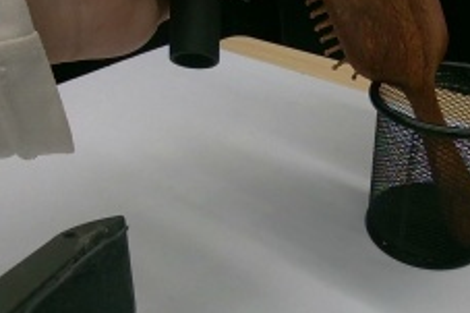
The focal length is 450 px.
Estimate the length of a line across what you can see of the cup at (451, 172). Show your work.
Actual size ≈ 12.5 cm
Endpoints: (450, 268), (454, 63)
Apparent size = √((454 − 450)² + (268 − 63)²) = 205 px
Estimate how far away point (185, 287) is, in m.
0.269
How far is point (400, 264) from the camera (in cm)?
28.0
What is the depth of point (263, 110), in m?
0.441
